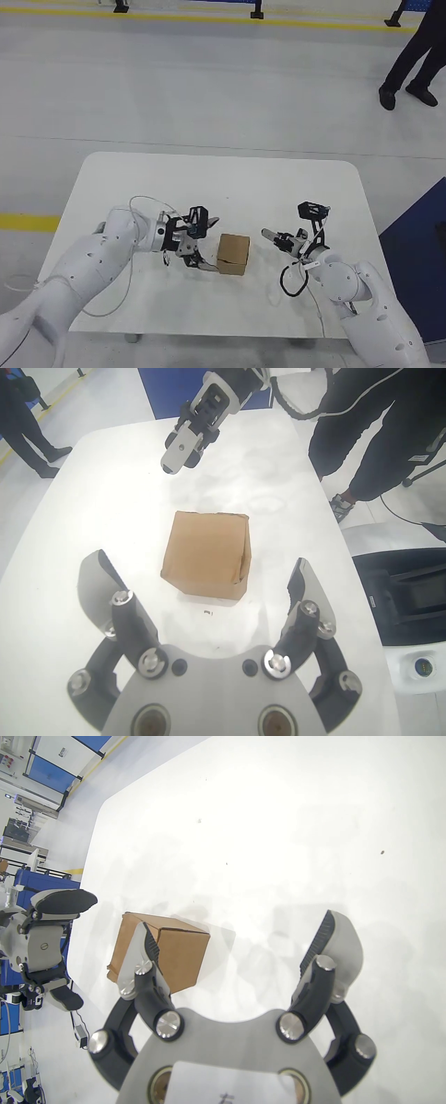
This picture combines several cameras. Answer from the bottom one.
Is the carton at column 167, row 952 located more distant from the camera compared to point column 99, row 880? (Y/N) N
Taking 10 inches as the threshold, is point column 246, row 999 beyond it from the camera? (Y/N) N
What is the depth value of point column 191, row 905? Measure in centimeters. 26.3
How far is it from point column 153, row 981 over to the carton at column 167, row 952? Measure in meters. 0.100
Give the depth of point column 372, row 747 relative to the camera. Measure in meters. 0.163
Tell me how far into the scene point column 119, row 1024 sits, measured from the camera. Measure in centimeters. 6.9
